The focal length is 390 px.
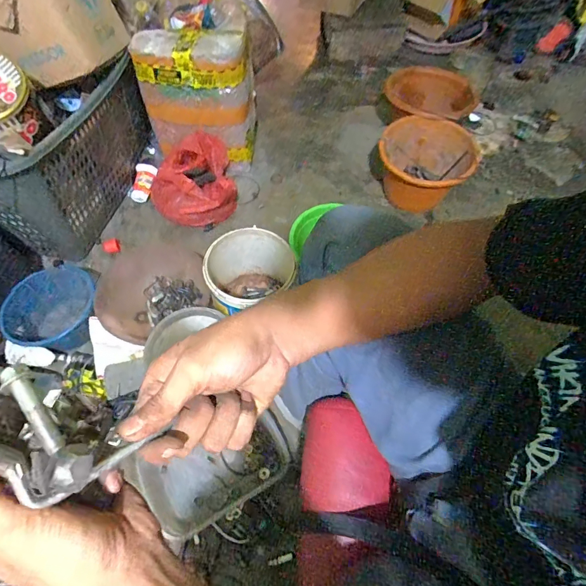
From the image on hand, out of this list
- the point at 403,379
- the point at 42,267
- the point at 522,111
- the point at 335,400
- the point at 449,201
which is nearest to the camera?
the point at 403,379

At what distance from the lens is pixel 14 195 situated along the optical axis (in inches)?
30.97

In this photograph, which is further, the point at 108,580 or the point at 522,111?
the point at 522,111

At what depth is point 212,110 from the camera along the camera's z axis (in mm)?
944

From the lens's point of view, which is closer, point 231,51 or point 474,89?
point 231,51

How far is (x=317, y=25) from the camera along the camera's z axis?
1.207m

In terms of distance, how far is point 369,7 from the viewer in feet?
4.378

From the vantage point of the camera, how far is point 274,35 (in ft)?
3.623

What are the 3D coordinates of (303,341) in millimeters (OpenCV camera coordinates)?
(8, 38, 307)

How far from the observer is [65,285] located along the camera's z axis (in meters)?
0.909

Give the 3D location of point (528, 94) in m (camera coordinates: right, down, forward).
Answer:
(0.834, -0.703, 1.374)

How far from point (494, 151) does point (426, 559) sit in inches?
47.71

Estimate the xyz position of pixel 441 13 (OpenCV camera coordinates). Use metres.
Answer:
(0.535, -1.009, 1.403)

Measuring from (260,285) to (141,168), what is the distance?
1.602ft

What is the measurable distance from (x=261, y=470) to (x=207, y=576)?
17.9cm

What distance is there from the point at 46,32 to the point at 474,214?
1084 millimetres

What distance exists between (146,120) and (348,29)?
2.485 ft

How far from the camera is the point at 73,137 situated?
0.819 meters

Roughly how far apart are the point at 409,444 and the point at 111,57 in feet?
2.976

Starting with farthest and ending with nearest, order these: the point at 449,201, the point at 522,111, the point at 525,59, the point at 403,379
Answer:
the point at 525,59 → the point at 522,111 → the point at 449,201 → the point at 403,379

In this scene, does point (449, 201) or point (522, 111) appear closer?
point (449, 201)

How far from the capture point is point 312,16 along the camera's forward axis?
1184 millimetres

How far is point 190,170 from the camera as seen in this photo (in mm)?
956
